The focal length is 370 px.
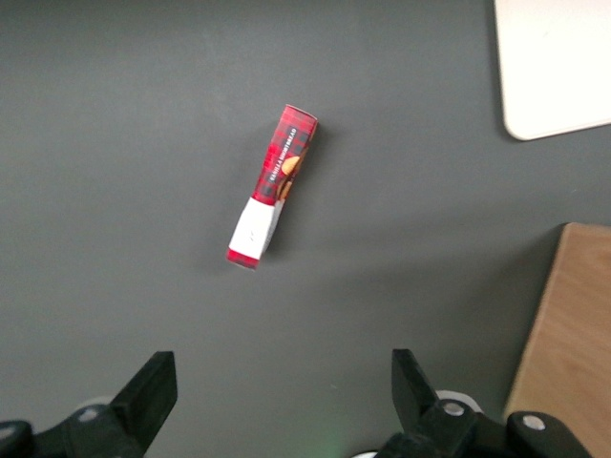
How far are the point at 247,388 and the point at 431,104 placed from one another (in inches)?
21.42

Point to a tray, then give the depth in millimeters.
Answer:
(558,67), 514 millimeters

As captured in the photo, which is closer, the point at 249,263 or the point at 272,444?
the point at 249,263

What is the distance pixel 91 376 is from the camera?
0.633 m

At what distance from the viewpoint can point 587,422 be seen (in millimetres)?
474

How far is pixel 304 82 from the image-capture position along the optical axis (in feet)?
1.709

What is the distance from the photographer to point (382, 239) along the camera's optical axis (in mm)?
574

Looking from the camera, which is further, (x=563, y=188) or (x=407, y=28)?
(x=563, y=188)

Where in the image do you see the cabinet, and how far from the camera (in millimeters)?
(568,334), 522 millimeters

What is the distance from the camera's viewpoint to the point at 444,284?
59.0 cm

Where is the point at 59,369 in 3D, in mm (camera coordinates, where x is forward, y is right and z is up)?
(630, -426, -233)

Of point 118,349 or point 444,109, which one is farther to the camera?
point 118,349

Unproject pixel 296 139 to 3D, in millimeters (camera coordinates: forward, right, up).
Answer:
(445, -14, 113)

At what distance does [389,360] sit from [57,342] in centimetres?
55.9

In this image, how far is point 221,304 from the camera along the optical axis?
60.1 centimetres

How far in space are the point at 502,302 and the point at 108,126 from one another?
0.665m

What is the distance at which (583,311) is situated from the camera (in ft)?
1.654

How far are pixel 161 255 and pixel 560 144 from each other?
62.4 cm

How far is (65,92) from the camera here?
1.724 ft
